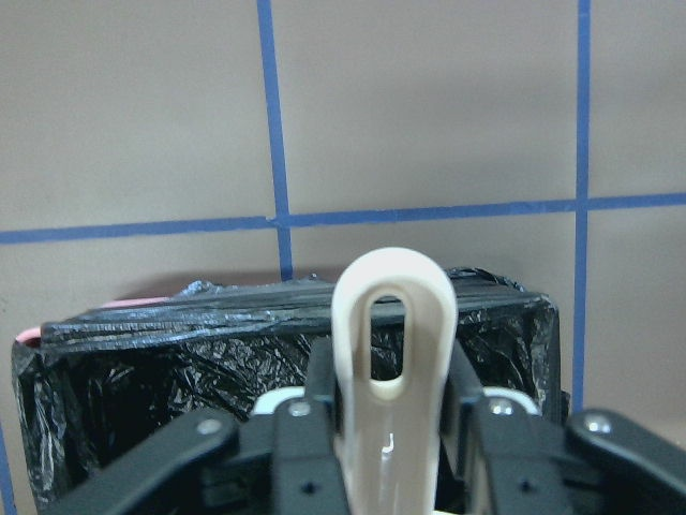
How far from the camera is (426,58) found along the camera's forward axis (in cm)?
38.0

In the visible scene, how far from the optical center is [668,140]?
1.328 feet

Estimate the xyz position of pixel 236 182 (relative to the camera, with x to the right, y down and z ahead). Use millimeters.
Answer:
(-87, -57, 388)

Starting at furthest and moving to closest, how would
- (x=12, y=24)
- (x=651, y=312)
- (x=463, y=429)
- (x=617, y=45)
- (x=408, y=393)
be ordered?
1. (x=651, y=312)
2. (x=617, y=45)
3. (x=12, y=24)
4. (x=408, y=393)
5. (x=463, y=429)

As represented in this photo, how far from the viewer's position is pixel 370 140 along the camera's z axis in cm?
39.0

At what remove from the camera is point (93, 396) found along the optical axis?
31.3 cm

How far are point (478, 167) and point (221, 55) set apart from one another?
0.22m

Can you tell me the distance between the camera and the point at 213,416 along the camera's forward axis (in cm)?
10.5

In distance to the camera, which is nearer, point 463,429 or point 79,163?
point 463,429

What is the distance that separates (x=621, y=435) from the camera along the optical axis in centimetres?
10.0

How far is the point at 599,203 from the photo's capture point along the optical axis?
40.8cm

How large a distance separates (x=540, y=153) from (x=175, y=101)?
0.945ft

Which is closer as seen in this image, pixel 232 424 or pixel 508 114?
pixel 232 424

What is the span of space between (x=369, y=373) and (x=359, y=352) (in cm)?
1.2

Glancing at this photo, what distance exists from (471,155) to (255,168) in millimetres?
171

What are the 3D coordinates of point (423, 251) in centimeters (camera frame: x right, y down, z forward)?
(6.4, -0.4, 41.5)

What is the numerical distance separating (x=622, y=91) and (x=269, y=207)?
11.67 inches

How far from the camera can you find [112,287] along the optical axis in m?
0.40

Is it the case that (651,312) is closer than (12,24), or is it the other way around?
(12,24)

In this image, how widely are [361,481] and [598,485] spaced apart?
0.256ft

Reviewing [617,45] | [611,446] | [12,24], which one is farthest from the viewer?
[617,45]

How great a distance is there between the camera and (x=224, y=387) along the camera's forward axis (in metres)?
0.32

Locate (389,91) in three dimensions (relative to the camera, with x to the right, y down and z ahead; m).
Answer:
(0.033, -0.127, 0.384)
